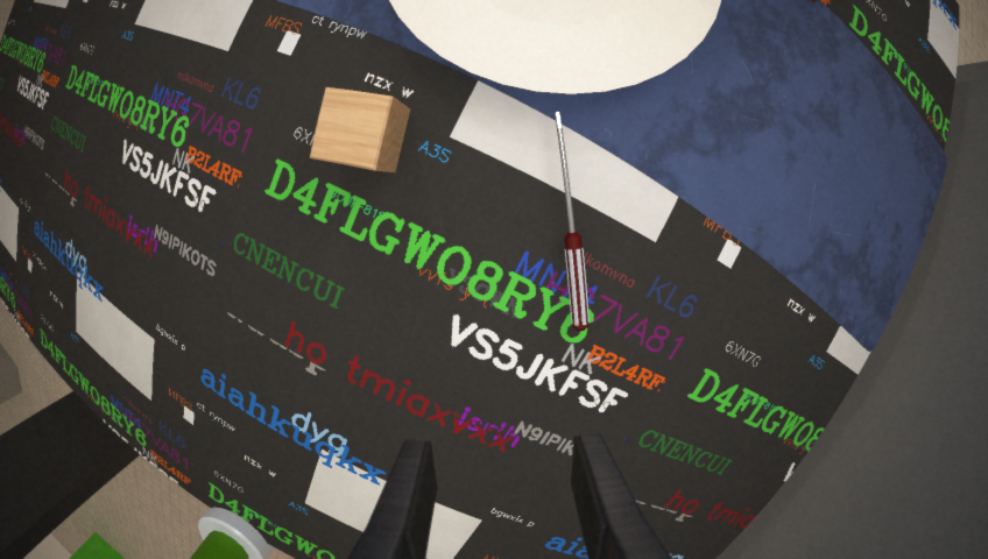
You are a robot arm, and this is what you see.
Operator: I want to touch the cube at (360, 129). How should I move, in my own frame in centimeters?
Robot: 7.4 centimetres to the left, 9.1 centimetres up, 14.5 centimetres forward
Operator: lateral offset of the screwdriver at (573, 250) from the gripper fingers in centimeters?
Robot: 4.6 centimetres to the right
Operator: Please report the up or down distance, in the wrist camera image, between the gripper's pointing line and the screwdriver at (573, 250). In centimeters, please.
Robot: 2.0 centimetres up
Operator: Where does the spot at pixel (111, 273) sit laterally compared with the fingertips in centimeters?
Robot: 37.4 centimetres to the left
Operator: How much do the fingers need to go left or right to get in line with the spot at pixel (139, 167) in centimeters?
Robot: 31.0 centimetres to the left
